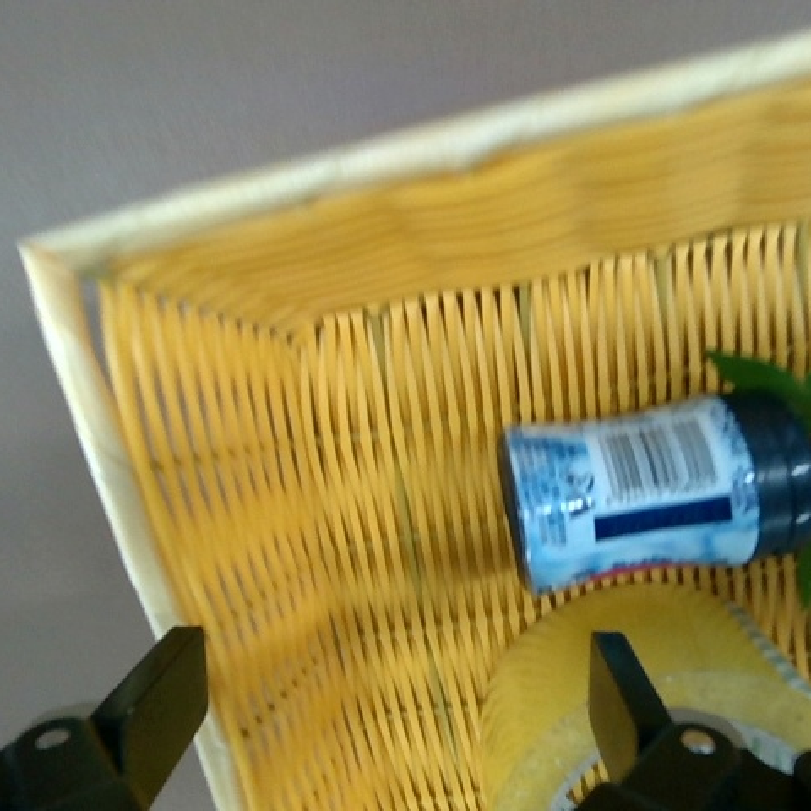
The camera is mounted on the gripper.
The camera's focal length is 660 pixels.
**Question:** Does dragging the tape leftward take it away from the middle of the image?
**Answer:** no

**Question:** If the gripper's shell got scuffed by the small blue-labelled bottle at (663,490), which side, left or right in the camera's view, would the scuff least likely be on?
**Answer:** left

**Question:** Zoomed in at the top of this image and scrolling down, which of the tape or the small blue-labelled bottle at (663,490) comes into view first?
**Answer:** the small blue-labelled bottle

